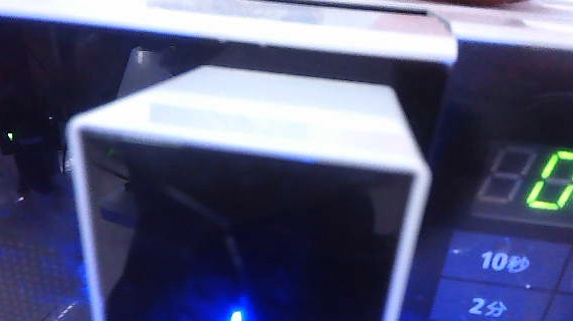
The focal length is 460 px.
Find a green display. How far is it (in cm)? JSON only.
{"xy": [566, 185], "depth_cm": 10.2}
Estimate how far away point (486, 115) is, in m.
0.099
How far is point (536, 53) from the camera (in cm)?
9.2
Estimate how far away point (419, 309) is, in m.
0.124
